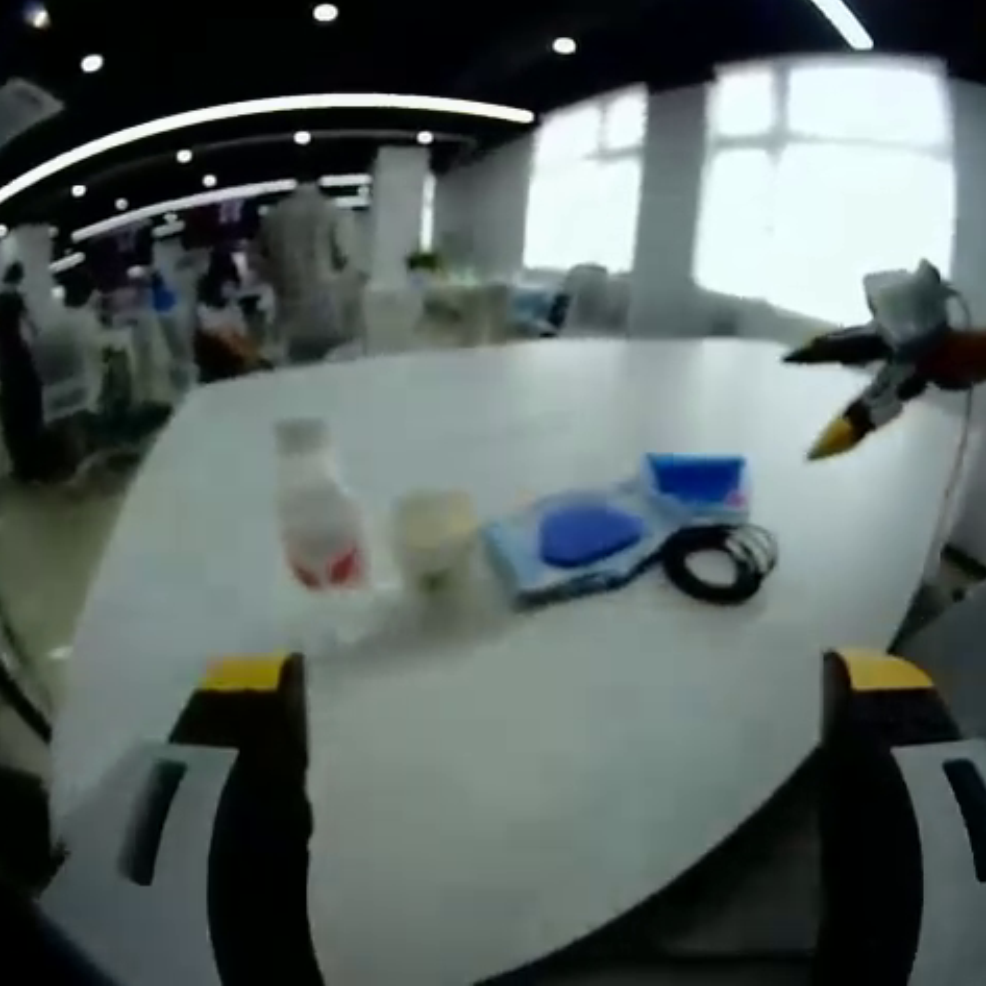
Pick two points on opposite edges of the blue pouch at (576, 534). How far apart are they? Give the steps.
Actual size ≈ 10.6 cm
Opposite edges: (538, 534), (643, 534)
Size in pixels = 643 - 538 = 105 px
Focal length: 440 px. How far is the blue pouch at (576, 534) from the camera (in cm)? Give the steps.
Depth = focal length · actual size / size in pixels = 440 · 10.6 / 105 = 44.4 cm
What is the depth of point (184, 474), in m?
0.467
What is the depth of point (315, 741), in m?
0.215
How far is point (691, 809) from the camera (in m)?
0.200
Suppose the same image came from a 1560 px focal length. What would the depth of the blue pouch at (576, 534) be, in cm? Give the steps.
Depth = focal length · actual size / size in pixels = 1560 · 10.6 / 105 = 157.5 cm
